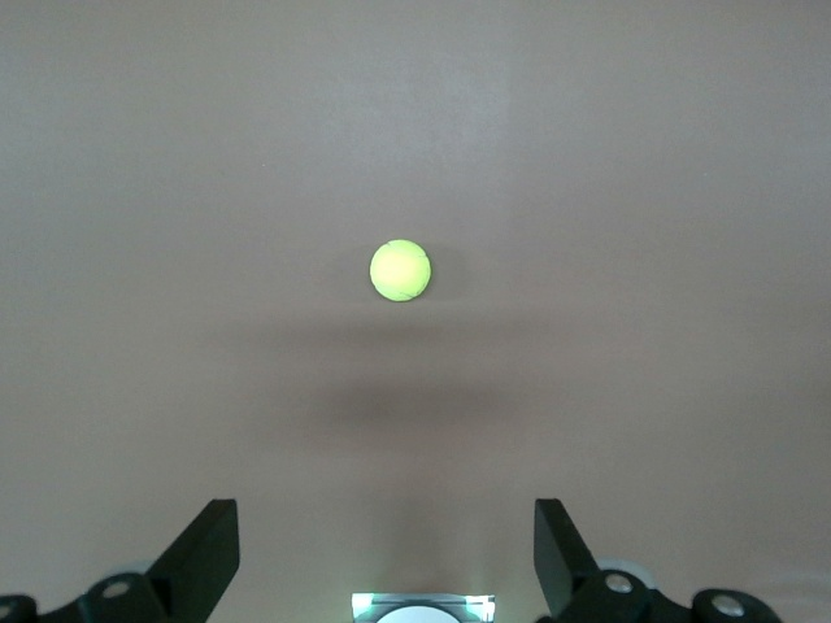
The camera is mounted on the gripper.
[INFO] the tennis ball near (399,266) width estimate (millimeters): 64
